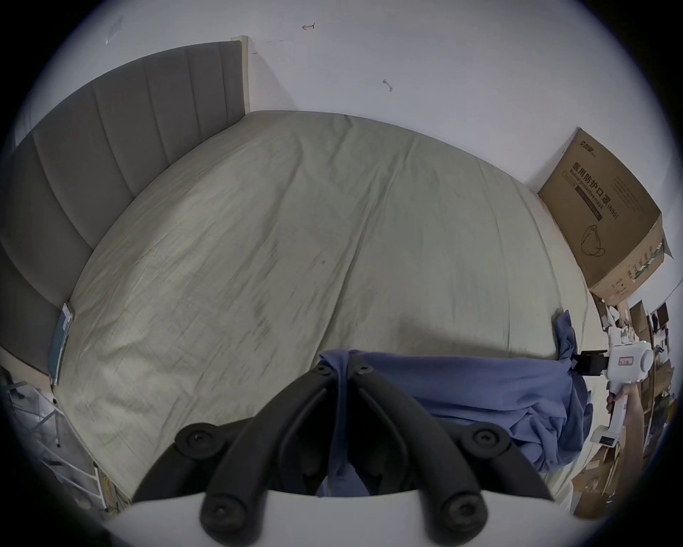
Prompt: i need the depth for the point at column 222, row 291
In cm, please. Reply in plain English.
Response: The point at column 222, row 291 is at a depth of 21.8 cm.

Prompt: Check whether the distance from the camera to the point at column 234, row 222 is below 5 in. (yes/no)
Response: no

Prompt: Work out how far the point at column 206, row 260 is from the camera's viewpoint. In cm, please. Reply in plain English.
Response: Along the camera's viewing axis, the point at column 206, row 260 is 23.7 cm out.

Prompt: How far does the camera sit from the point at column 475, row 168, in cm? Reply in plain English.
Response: From where the picture was taken, the point at column 475, row 168 is about 55.9 cm away.

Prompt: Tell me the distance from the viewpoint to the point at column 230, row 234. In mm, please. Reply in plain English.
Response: The point at column 230, row 234 appears at a camera distance of 265 mm.

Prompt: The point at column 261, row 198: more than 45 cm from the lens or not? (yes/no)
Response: no

